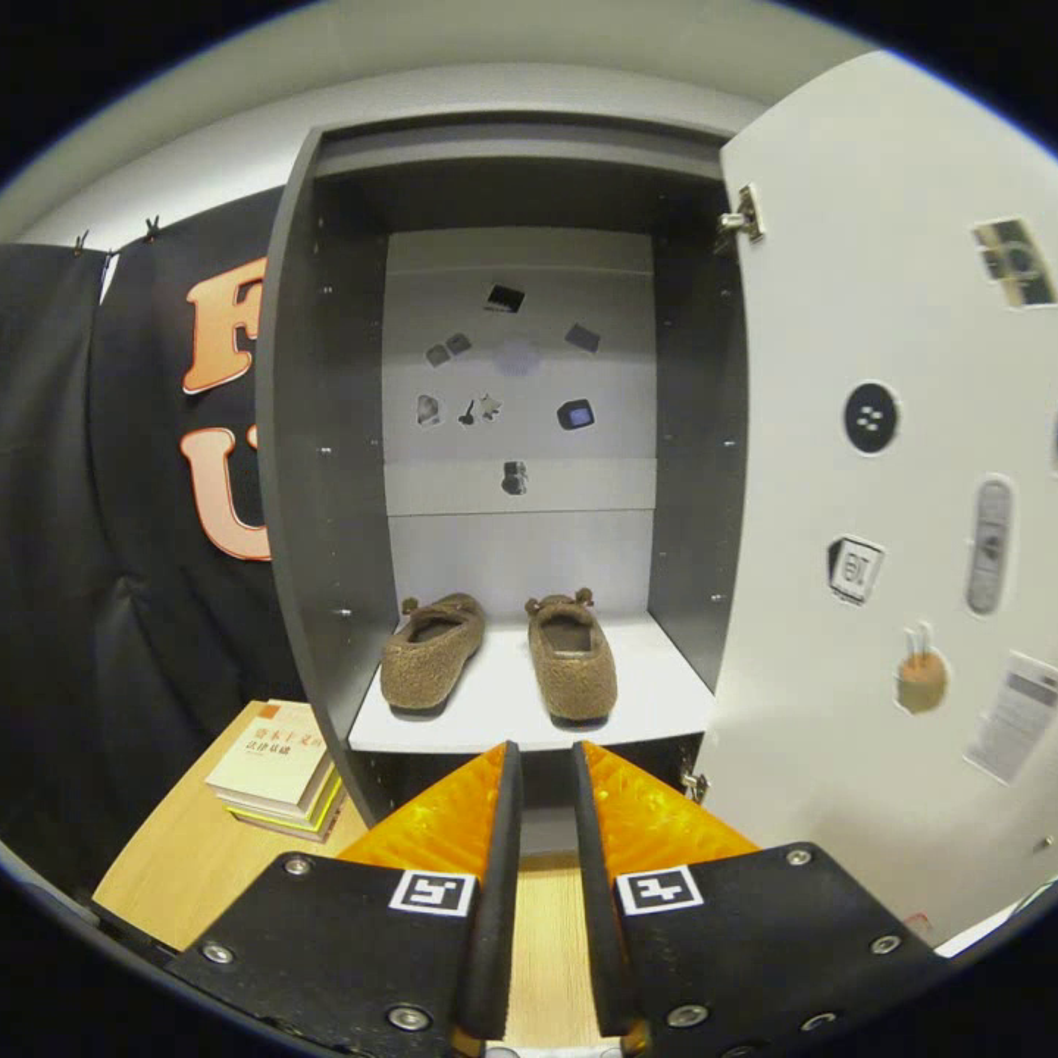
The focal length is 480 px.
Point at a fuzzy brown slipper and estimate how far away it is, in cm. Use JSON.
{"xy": [582, 685], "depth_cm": 38.2}
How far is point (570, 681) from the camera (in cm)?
38.4
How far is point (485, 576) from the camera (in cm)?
61.9
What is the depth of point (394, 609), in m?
0.580
